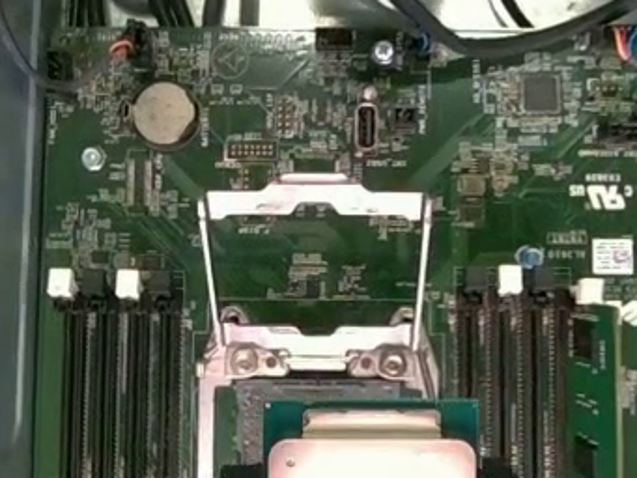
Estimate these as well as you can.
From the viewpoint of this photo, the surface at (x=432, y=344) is 23.8 cm away.
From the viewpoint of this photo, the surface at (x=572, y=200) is 23.9 cm away.
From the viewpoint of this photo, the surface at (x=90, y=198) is 24.1 cm away.
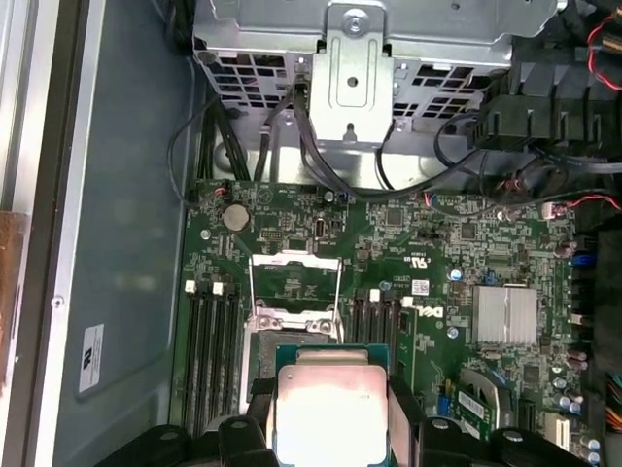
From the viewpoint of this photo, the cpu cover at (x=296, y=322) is 28.8 cm away.
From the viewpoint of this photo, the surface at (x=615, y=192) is 26.7 cm away.
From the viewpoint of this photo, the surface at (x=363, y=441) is 14.7 cm away.
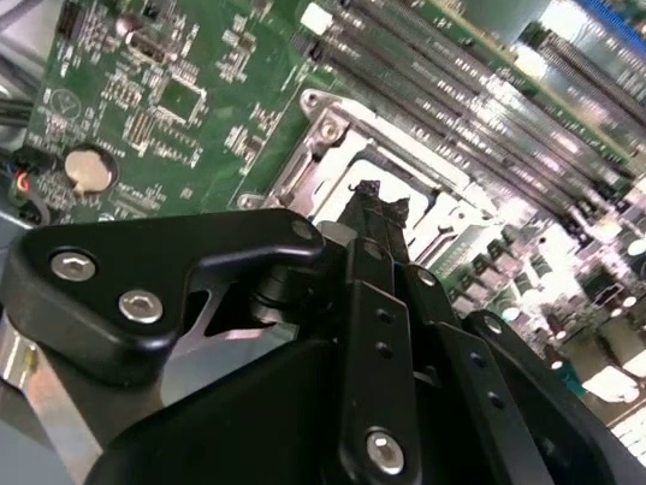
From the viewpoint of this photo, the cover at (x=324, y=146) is 19.9 cm away.
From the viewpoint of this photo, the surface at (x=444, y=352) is 9.1 cm away.
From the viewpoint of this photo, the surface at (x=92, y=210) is 22.7 cm away.
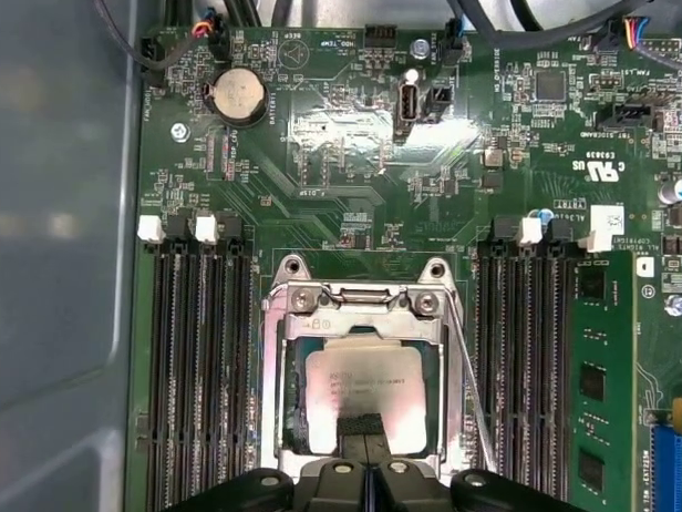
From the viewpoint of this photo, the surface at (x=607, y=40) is 16.8 cm away.
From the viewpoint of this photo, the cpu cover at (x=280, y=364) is 16.6 cm away.
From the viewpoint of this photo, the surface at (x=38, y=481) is 12.4 cm away.
